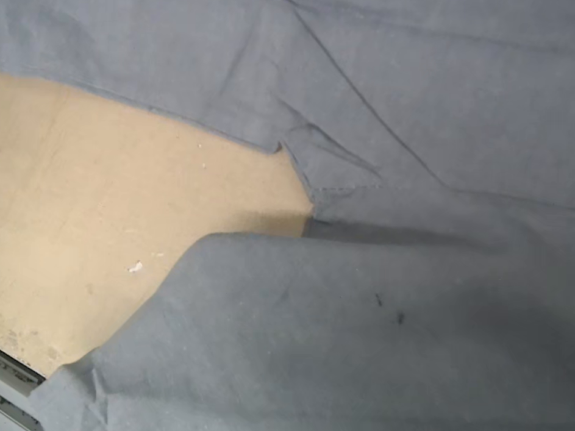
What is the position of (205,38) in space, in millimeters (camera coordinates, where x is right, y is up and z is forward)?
(-43, 84, 215)

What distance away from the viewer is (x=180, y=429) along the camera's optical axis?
0.173m

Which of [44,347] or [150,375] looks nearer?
[150,375]

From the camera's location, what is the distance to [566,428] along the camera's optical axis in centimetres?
16.8

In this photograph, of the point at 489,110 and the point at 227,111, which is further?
the point at 227,111

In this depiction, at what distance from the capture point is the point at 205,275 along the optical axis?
0.194 metres

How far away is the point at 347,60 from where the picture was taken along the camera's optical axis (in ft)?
0.672

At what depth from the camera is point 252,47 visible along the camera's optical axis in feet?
0.694

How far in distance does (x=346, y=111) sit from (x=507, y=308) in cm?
10.4

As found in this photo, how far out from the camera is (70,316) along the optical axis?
23.0 cm

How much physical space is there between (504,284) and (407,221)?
4.4 cm

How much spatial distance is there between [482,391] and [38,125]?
28.1 cm

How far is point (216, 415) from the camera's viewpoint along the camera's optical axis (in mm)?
176

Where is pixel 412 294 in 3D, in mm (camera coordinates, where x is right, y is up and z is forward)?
(53, -33, 187)

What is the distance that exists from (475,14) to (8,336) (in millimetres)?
304

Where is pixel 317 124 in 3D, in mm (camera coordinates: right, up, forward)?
(13, 40, 205)

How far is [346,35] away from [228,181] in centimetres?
8.4

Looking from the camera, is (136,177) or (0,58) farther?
(0,58)

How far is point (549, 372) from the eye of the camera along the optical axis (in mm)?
173

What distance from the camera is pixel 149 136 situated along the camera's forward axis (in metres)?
0.231

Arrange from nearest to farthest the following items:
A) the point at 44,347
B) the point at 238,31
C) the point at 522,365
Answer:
the point at 522,365 < the point at 238,31 < the point at 44,347

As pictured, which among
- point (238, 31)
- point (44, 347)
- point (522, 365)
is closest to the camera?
point (522, 365)

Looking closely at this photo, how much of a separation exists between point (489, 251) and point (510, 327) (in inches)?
1.16
